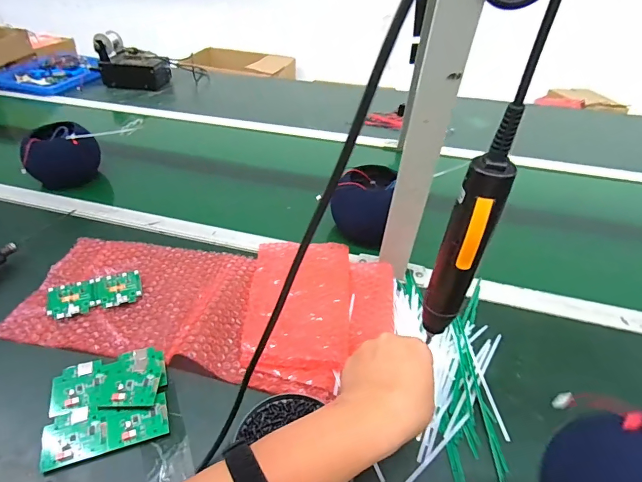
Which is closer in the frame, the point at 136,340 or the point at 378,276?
the point at 136,340

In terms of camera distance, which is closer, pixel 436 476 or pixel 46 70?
pixel 436 476

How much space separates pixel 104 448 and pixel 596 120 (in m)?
1.769

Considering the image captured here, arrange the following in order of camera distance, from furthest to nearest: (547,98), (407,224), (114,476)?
1. (547,98)
2. (407,224)
3. (114,476)

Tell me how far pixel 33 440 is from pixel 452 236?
0.443m

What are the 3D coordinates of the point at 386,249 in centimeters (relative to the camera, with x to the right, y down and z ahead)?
(9.0, 1.2, 54.8)

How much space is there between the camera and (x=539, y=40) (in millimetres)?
232

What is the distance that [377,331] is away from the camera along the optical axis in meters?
0.475

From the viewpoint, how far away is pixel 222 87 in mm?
1259

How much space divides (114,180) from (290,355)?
1.946ft

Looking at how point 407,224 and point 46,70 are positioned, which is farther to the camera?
point 46,70

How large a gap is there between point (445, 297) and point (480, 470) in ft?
0.575

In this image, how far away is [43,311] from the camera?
46.5cm

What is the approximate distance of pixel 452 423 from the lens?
16.29 inches

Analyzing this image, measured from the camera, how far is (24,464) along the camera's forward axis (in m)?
0.342

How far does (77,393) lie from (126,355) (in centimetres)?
6.0

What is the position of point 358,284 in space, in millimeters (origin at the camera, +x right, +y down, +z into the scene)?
(50, 61, 542)

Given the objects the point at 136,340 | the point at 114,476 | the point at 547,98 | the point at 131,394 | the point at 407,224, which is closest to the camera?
the point at 114,476

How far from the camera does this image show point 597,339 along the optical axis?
51.9cm

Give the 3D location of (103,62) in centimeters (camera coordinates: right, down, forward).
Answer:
(-64.3, -52.5, 107.8)

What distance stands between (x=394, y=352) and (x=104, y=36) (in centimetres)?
124.3

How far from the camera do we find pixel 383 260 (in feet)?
1.820

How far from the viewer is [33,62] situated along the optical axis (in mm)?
1174
